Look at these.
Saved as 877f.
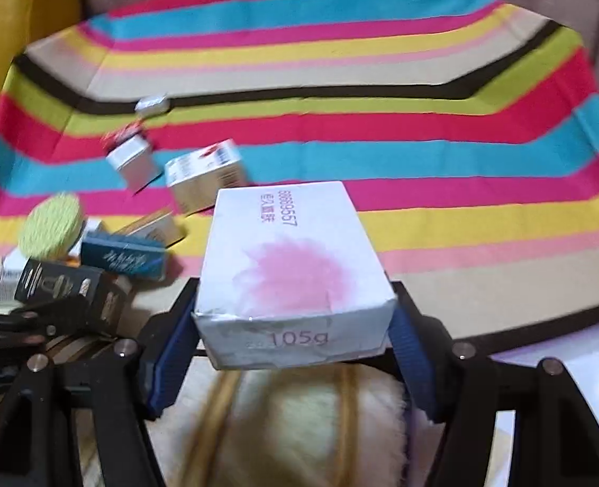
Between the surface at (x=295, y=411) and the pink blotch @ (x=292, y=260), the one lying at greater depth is the surface at (x=295, y=411).
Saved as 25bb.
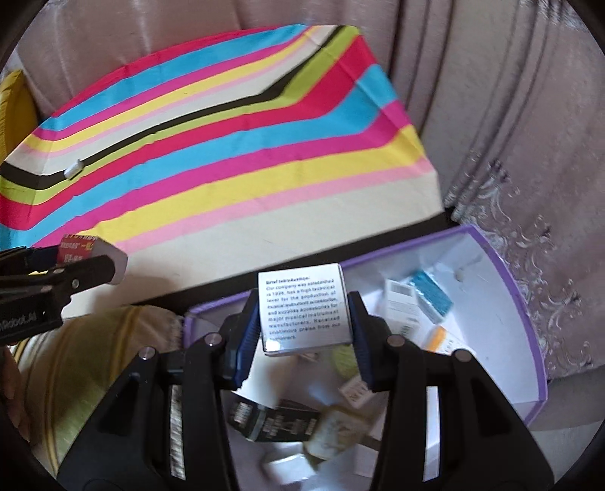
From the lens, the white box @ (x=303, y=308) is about 3.9 in away.
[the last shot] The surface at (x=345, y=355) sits 9.1 in from the camera.
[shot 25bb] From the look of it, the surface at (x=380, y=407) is 7.2 in from the camera.
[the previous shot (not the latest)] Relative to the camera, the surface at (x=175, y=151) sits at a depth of 14.3 in.
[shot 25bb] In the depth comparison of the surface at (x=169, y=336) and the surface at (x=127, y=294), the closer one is the surface at (x=169, y=336).
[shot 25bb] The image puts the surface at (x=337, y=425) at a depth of 6.9 in.
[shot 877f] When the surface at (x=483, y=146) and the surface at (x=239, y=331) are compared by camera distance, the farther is the surface at (x=483, y=146).
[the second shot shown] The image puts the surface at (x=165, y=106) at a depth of 15.7 in.
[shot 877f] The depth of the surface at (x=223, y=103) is 16.7 in.
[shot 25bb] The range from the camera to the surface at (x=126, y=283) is 7.0 in.
